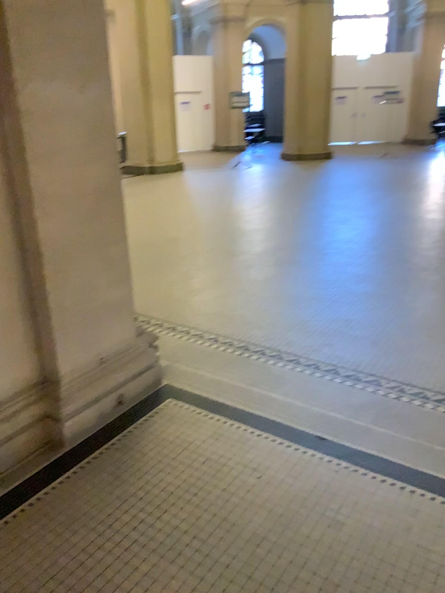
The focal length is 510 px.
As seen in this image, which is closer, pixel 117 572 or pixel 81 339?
pixel 117 572

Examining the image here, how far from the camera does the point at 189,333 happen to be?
3.70 meters

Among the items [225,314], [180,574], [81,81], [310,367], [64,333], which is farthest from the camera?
[225,314]

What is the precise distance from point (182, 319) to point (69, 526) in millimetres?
2081

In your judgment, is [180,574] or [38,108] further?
[38,108]

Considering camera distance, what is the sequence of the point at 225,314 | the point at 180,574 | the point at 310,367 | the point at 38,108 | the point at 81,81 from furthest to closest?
the point at 225,314, the point at 310,367, the point at 81,81, the point at 38,108, the point at 180,574

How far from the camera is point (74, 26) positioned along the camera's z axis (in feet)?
7.27

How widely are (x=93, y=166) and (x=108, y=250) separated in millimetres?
436

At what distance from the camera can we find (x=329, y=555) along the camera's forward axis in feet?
6.09

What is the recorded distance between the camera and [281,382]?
3.05 meters

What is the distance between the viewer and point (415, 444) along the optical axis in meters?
2.44

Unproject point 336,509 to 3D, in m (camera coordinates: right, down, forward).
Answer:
(0.46, 0.85, 2.06)

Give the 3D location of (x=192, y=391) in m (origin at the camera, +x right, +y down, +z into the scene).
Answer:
(-0.18, 0.55, 2.98)

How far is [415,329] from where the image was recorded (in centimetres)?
367

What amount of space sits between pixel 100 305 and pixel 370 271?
9.81ft

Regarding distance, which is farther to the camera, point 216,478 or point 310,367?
point 310,367

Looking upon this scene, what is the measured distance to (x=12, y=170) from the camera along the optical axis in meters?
2.16

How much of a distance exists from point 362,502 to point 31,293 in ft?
5.61

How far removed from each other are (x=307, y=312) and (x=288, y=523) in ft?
7.23

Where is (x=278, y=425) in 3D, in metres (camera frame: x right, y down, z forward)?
(0.29, 0.66, 2.63)

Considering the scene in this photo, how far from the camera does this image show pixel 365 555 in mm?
1852

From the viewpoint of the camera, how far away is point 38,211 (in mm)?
2236

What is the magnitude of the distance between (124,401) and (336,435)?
1.12 m
